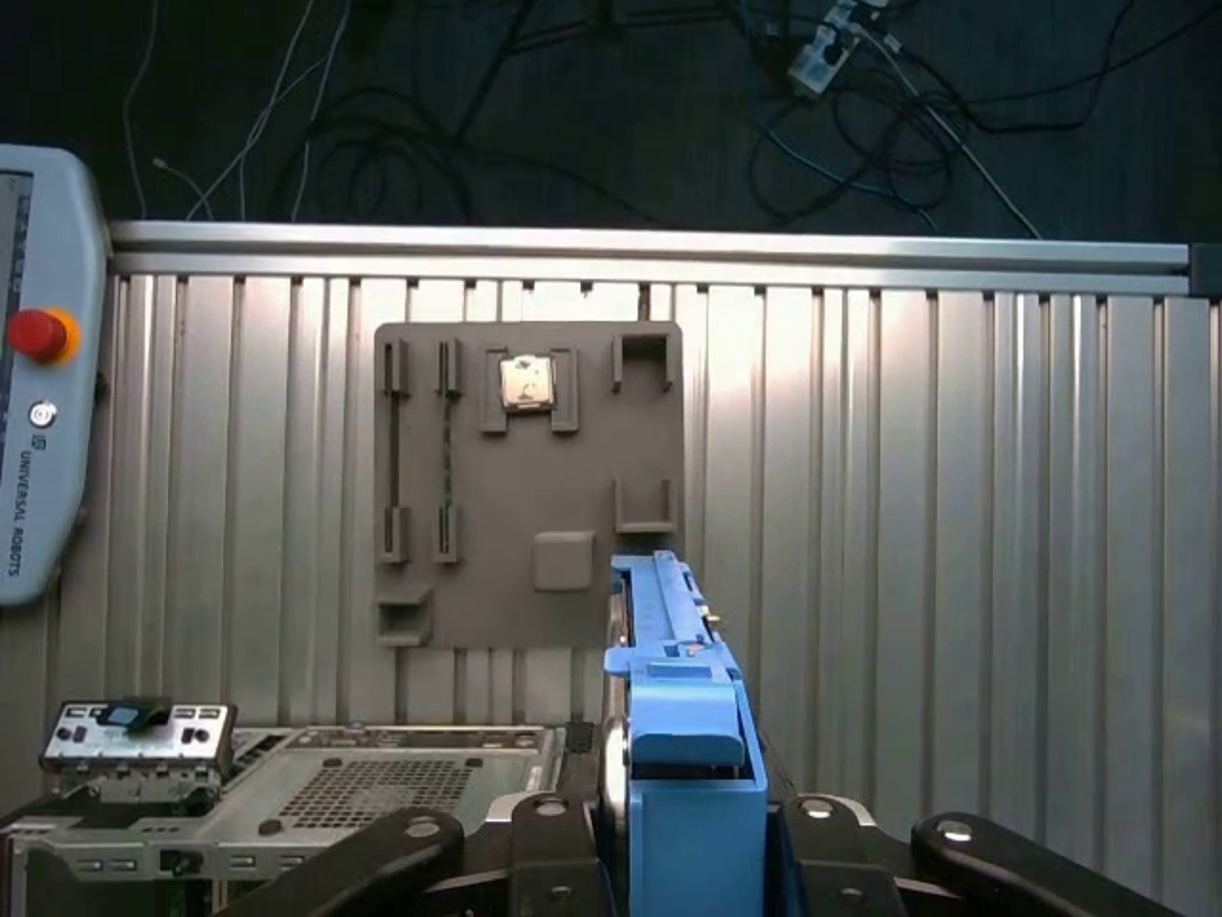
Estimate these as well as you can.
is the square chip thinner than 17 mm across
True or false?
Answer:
False.
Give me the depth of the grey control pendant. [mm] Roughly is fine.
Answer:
477
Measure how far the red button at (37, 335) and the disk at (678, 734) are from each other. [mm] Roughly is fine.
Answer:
521
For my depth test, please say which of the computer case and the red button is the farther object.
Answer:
red button
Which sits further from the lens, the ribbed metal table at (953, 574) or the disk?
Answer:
ribbed metal table
